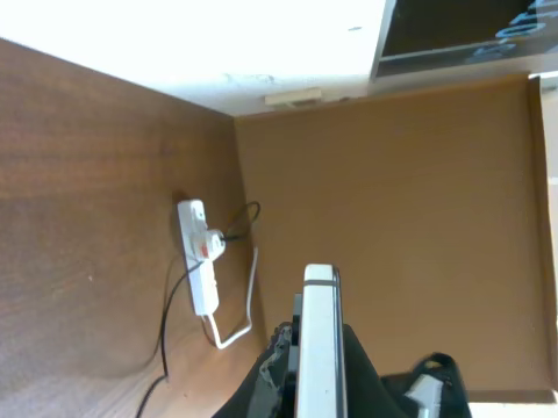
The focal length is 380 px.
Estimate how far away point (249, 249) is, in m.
1.024
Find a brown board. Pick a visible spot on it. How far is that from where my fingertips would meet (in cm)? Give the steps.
Where the fingertips would meet: at (318, 343), depth: about 9.5 cm
Brown board: at (394, 180), depth: about 98.5 cm
Forward = object depth - fingertip depth = 98.5 - 9.5 = 89.0 cm
Right of the fingertips: about 18.9 cm
Down from the fingertips: about -11.0 cm
Total distance = sqrt(forward^2 + right^2 + down^2) = sqrt(89.0^2 + 18.9^2 + (-11.0)^2) = 91.6 cm
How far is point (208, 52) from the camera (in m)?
0.430
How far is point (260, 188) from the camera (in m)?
1.041
